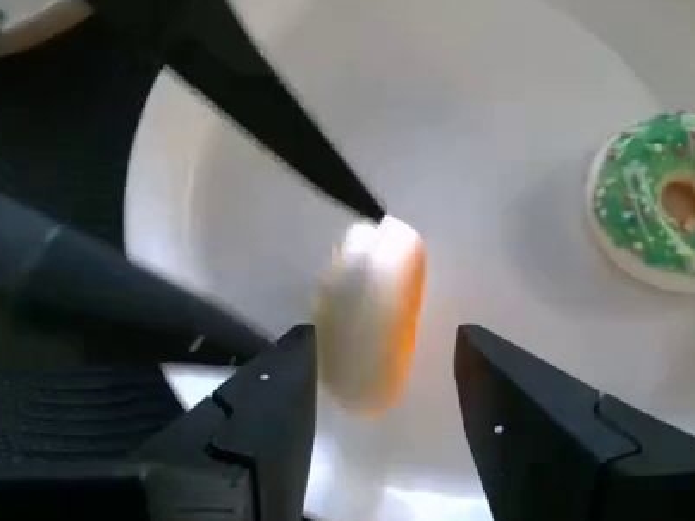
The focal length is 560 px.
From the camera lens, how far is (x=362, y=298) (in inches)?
4.81

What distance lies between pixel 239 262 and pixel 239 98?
0.09 meters

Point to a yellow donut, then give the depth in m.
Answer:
(372,312), 0.122 m

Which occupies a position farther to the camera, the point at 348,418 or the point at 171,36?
the point at 348,418

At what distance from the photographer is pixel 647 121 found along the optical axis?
154mm

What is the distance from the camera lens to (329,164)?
10.8 centimetres

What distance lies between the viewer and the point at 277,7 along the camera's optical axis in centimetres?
18.5

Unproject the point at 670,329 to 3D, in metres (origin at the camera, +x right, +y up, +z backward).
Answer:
(0.087, -0.019, -0.151)

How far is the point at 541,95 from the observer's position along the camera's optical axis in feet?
0.58

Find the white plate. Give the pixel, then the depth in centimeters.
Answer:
(504, 43), 18.1 centimeters

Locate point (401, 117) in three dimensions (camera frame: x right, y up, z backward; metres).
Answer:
(0.018, 0.046, -0.181)

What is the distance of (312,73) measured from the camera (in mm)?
187

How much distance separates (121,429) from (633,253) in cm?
15.9

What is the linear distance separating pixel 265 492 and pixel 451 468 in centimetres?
9.1

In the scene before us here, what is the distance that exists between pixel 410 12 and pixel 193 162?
89 mm

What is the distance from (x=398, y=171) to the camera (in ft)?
0.58

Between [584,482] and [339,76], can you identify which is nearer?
[584,482]

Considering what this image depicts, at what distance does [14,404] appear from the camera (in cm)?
18.2

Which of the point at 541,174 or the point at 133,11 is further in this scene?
the point at 541,174
